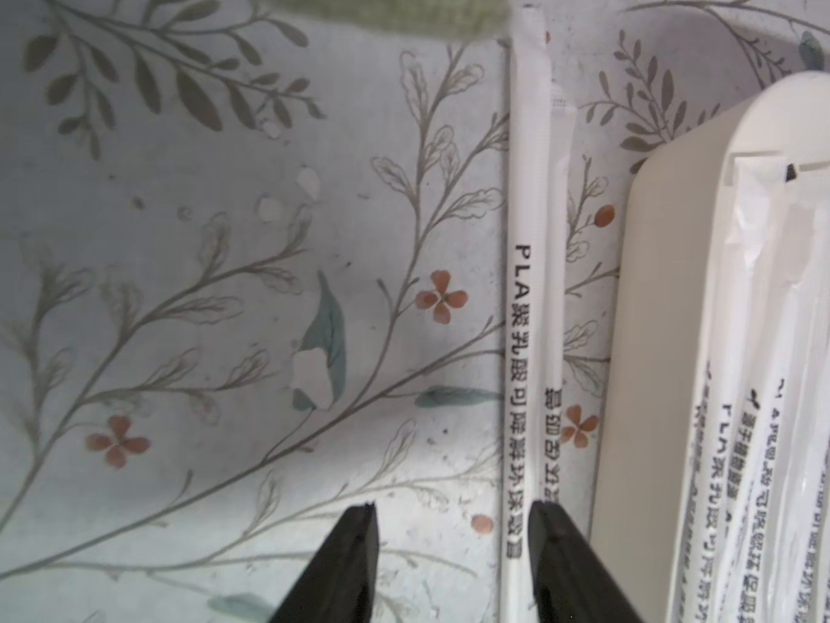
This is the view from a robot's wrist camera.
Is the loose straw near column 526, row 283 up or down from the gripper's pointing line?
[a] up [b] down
a
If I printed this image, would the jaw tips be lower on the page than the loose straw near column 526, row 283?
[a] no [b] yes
b
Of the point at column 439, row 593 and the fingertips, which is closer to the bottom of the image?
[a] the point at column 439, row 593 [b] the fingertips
a
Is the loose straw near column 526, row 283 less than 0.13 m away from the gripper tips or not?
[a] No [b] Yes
b
